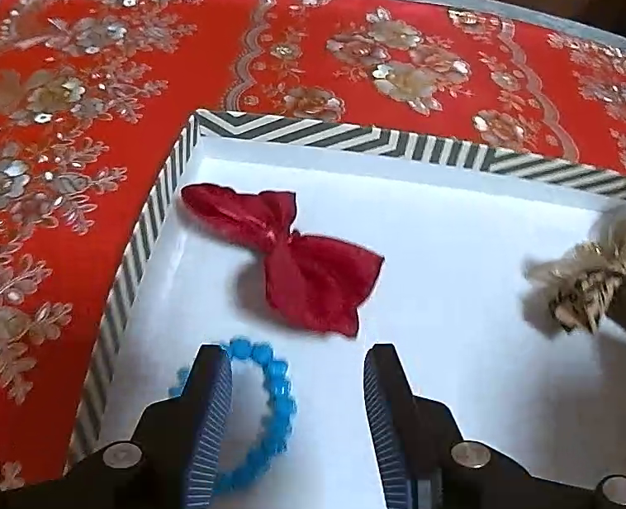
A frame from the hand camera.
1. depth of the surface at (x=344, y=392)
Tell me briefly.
The surface at (x=344, y=392) sits about 221mm away.
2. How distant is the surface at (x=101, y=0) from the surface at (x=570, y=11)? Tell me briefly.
Somewhere around 873mm.
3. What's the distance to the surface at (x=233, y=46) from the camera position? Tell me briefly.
408mm or so.
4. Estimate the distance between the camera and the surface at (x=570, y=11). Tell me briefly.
About 850mm.
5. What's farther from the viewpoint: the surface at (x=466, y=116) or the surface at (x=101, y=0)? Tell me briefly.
I think the surface at (x=101, y=0).
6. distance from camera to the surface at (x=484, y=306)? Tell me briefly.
Roughly 258mm.
